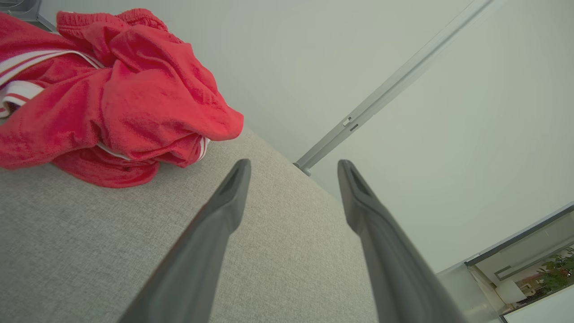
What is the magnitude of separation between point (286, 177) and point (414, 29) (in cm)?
59.9

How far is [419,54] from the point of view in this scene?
0.671 metres

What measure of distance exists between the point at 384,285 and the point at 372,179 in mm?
894

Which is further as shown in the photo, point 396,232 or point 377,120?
point 377,120

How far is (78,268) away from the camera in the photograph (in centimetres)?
14.6

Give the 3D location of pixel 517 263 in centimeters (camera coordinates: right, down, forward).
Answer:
(362.3, 170.3, 324.6)

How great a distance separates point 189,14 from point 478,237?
149.0 centimetres

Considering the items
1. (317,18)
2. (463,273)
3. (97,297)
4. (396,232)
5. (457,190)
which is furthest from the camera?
(463,273)

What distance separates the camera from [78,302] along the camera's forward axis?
13.6 cm

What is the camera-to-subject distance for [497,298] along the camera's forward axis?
3231 mm

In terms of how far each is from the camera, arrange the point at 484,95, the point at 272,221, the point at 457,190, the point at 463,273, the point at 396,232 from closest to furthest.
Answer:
1. the point at 396,232
2. the point at 272,221
3. the point at 484,95
4. the point at 457,190
5. the point at 463,273

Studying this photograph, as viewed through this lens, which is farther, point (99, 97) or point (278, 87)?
point (278, 87)

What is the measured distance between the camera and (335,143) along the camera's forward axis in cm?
82.1

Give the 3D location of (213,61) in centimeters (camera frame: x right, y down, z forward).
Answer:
(-23.4, -29.6, 69.1)

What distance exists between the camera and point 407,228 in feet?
3.285

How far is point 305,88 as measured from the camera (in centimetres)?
72.2

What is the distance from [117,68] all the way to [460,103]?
0.927 m

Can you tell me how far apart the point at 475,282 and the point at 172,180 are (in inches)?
180.92

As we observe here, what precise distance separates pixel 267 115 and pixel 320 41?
0.951 ft

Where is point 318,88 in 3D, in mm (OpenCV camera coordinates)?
(102, -220, 721)

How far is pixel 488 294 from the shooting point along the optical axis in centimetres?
326.4

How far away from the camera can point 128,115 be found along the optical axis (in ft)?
0.506
